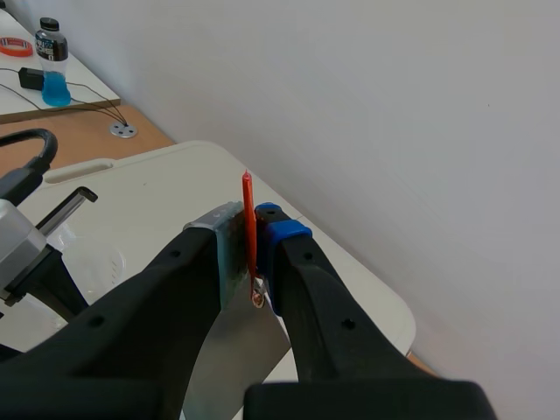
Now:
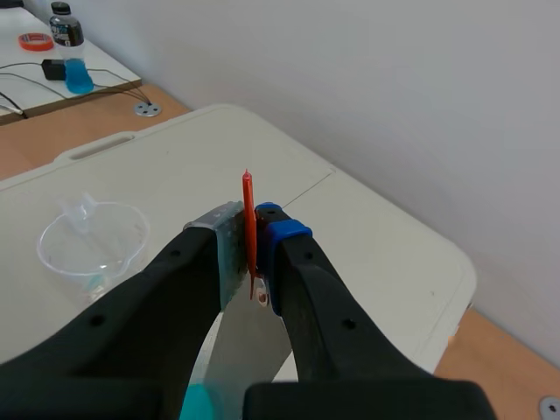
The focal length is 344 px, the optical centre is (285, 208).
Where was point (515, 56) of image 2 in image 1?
[460, 138]
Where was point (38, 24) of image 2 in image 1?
[19, 29]
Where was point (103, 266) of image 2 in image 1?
hidden
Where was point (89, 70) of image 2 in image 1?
[68, 84]
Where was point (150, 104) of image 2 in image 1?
[126, 125]
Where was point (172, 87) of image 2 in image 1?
[151, 111]
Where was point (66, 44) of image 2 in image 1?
[50, 58]
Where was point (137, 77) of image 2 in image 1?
[116, 96]
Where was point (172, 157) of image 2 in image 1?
[148, 190]
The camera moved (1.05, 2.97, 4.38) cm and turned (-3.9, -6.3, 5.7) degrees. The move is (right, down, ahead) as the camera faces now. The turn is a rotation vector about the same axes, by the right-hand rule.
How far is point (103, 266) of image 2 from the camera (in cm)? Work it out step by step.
In image 1: hidden, so can't triangulate
Depth ≈ 38.5 cm
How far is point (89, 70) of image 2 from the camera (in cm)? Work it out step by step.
In image 1: (68, 84)
Lens distortion: small
Without the rotation = (68, 84) rotated by (3.9, 6.3, -5.7) degrees = (102, 85)
Disparity in y = 85 − 70 = 15 px
Pixels from centre = 85 − 208 = -123 px
Depth = (focal length × move down − pixels from centre × move ahead) / disparity = (344 × 2.97 − (-123) × 4.38) / 15 = (1021.68 − (-538.74)) / 15 = 1560.42 / 15 = 104.0 cm
